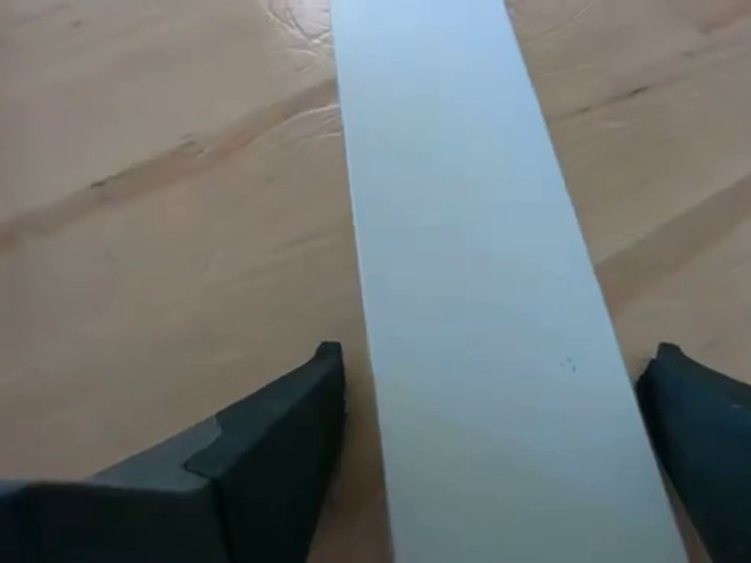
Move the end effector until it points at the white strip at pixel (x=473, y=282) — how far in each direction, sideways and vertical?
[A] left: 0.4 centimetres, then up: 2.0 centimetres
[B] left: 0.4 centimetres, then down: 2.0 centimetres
A
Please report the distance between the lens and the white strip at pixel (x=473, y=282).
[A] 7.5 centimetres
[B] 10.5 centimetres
B
